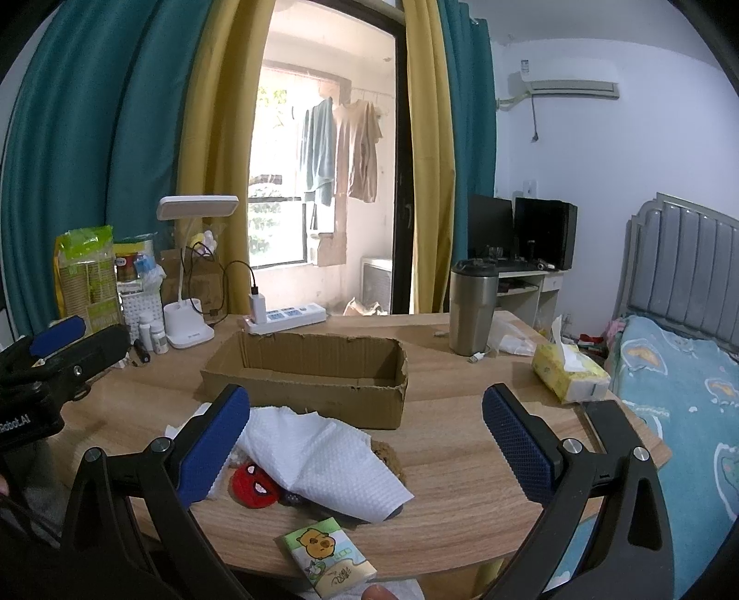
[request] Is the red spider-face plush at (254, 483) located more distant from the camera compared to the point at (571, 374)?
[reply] nope
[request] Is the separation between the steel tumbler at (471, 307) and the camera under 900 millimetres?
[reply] yep
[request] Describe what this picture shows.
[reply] A robot's grippers reach over a wooden table holding a cardboard box, a white sheet, a tumbler and a tissue box, in a bedroom with teal and yellow curtains and a bed to the right.
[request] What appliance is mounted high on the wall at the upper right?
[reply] An air conditioner
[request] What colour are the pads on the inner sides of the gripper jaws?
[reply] Blue
